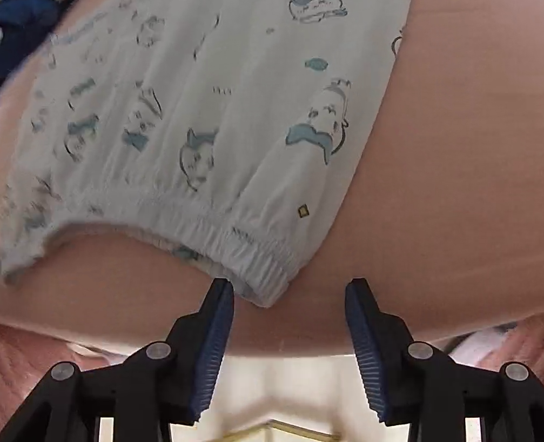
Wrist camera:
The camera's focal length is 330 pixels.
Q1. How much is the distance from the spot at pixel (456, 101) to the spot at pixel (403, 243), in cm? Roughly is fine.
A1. It comes to 8cm.

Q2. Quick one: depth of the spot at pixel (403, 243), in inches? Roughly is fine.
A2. Estimated at 5in.

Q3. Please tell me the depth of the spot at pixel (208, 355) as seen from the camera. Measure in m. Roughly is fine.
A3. The camera is 0.08m from the spot at pixel (208, 355).

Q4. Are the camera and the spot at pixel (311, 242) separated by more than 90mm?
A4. yes

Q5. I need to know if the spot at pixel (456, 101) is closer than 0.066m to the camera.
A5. no

